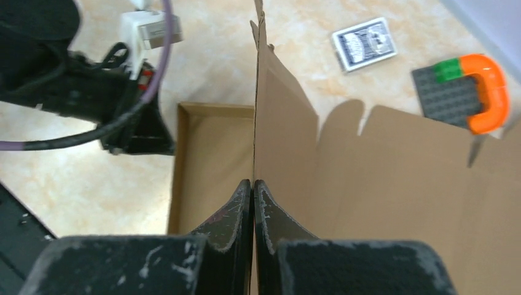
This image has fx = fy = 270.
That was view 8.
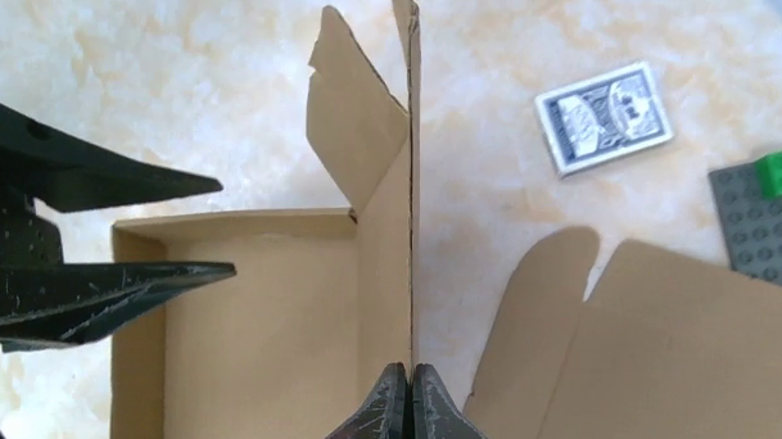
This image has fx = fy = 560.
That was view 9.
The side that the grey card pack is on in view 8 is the right.
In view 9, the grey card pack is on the right.
